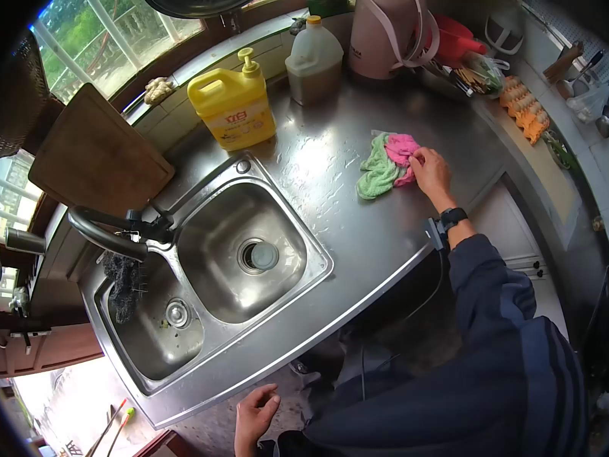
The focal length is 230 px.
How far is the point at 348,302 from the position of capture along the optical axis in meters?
0.47

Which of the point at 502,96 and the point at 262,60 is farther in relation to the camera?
the point at 502,96

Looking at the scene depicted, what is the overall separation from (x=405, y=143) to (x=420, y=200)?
0.15 metres

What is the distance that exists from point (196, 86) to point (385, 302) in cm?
109.4

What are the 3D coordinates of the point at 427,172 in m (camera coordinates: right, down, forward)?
(0.251, -0.118, 0.425)

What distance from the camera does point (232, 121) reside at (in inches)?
16.87

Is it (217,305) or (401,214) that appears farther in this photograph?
(217,305)

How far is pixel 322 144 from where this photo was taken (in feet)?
1.83

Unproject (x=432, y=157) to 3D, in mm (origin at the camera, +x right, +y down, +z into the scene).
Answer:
(267, -154, 425)

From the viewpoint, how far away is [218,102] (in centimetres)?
37.2

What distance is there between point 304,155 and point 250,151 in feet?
0.44

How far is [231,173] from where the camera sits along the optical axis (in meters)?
0.57

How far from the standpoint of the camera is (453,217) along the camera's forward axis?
363 mm

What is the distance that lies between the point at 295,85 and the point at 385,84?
34.2 centimetres

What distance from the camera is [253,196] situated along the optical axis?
2.102 ft

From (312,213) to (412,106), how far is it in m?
0.58

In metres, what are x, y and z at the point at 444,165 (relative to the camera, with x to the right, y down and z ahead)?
(0.299, -0.139, 0.425)

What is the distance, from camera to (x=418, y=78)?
586 mm

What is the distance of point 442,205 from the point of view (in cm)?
39.4

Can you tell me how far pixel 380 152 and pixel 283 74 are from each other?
1.131ft

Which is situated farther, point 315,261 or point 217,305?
point 217,305
